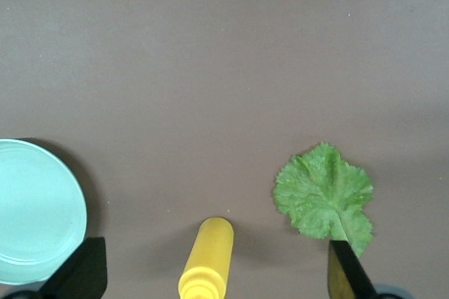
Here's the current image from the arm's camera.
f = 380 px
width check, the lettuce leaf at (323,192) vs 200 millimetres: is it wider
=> No
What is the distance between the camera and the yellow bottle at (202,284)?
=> Looks like 364 millimetres.
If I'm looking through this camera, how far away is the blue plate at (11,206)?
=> It's about 511 millimetres away.
